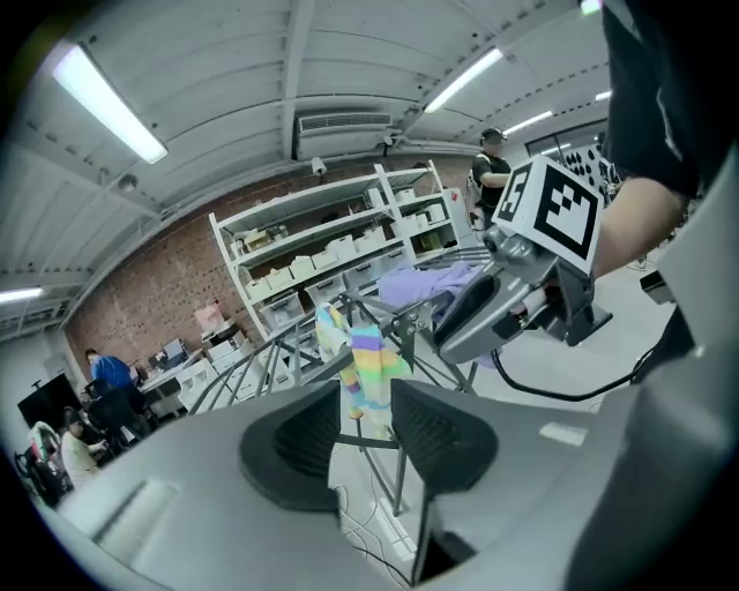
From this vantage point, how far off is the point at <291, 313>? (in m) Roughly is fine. 1.7 m
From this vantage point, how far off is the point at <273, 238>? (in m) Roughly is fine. 1.6 m
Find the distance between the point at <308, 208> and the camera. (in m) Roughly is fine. 2.2 m
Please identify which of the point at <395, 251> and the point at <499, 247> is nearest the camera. The point at <499, 247>
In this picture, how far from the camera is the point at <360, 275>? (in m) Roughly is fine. 1.9 m
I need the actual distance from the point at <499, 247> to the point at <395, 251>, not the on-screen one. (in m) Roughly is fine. 2.0 m
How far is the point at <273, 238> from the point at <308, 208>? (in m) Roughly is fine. 0.8 m
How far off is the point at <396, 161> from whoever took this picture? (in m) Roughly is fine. 2.7 m
